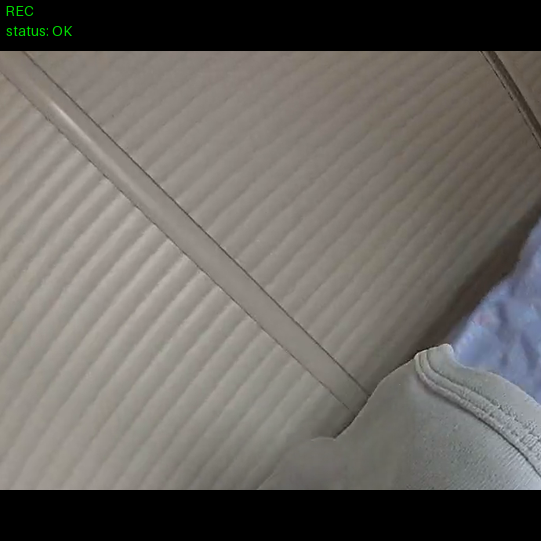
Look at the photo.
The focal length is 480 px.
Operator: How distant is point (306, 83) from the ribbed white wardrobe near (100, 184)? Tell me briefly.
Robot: Estimated: 45.5 centimetres.
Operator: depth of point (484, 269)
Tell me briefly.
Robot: 114.2 centimetres or so.
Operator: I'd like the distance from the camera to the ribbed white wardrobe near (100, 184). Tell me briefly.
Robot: Estimated at 82.2 centimetres.
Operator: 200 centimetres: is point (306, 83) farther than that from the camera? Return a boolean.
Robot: false
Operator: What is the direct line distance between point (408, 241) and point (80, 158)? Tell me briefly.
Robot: Around 71.3 centimetres.
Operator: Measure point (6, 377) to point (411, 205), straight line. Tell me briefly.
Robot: 90.1 centimetres or so.
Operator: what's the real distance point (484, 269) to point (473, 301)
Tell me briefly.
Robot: Straight line: 8.9 centimetres.
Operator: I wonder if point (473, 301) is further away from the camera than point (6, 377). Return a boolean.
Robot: true
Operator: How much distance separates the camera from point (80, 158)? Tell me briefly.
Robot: Looks like 80.8 centimetres.
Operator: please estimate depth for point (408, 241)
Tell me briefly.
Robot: 106.5 centimetres from the camera.
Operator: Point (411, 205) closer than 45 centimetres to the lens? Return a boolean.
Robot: false
